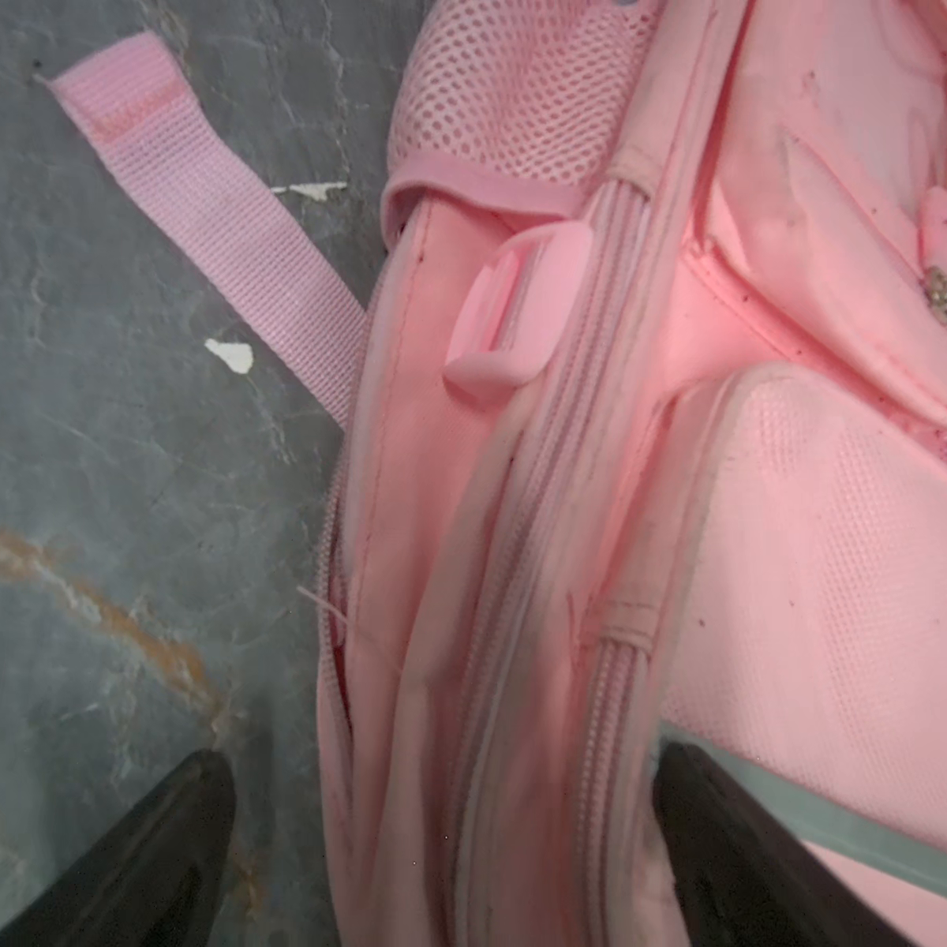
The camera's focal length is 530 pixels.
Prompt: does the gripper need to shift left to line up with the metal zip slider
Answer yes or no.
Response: no

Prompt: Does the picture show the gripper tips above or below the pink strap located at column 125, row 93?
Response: below

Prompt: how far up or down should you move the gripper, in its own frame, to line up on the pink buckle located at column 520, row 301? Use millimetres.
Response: up: 69

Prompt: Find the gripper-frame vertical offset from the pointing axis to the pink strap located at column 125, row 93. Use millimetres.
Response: up: 104

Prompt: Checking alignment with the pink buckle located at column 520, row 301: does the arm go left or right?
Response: right

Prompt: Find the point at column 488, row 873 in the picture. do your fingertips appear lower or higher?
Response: higher

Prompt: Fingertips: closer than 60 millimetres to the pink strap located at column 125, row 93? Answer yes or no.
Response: no

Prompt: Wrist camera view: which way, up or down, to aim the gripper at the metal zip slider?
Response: up

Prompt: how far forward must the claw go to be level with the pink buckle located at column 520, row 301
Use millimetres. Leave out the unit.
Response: 43

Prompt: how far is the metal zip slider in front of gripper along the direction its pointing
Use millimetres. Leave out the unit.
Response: 93

